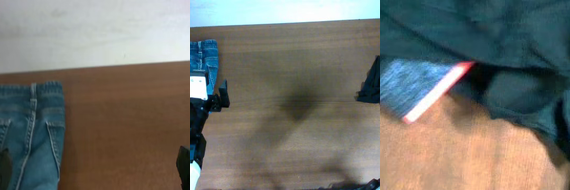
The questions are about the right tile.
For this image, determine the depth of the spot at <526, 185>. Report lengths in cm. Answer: Maybe 30.4 cm.
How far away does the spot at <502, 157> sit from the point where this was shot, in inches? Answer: I'd say 11.9 in.
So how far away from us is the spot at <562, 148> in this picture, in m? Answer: It's roughly 0.294 m from the lens.
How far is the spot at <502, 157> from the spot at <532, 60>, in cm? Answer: The distance is about 10.6 cm.
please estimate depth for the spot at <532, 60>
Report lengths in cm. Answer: Around 23.5 cm.
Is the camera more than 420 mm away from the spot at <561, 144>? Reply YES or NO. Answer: NO
